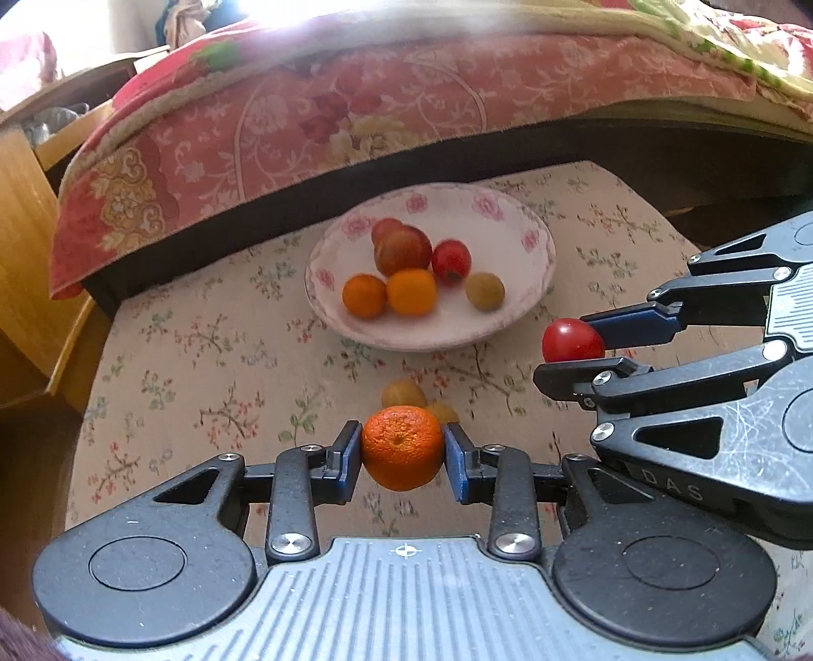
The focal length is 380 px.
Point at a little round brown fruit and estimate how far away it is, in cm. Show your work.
Pixel: (483, 288)
Opposite edges: (465, 292), (504, 292)
Apparent size = 504 - 465 = 39 px
True size ~ 2.6 cm
Depth = focal length * true size / apparent size = 380 * 2.6 / 39 = 25.3 cm
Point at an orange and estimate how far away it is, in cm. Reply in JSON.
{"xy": [402, 439], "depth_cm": 13.5}
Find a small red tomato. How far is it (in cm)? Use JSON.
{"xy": [568, 338], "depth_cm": 15.5}
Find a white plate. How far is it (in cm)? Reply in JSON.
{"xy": [506, 237], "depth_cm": 28.8}
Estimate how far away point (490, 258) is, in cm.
28.7
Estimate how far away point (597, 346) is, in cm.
15.3
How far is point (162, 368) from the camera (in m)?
0.280
